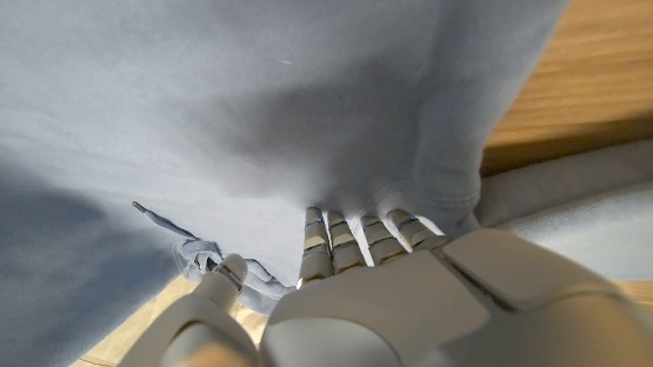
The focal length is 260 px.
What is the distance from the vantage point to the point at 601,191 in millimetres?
93

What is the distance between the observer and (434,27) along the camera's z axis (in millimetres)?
71

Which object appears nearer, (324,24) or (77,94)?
(324,24)

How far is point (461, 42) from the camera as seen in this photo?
0.072 meters

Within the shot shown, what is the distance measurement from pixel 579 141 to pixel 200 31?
12.6 centimetres

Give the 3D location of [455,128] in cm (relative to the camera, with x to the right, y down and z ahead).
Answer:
(4.1, -1.6, 8.8)

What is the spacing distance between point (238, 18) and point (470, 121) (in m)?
0.075

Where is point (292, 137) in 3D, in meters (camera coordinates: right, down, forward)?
(-0.014, -0.017, 0.104)

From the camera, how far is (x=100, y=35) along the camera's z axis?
0.083 metres

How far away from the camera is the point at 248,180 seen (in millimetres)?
130

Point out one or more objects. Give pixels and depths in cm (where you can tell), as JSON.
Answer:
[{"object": "drawstring", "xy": [171, 226]}, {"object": "fabric", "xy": [230, 87], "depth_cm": 9.1}]

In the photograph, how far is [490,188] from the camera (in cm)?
10.5

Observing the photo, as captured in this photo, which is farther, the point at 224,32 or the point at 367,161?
the point at 367,161

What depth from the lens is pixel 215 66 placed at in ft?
0.281

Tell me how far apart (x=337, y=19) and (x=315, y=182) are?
64 millimetres

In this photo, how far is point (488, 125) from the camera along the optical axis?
0.088 meters

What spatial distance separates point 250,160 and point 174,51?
4.7cm

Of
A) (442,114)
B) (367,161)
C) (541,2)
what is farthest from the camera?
(367,161)
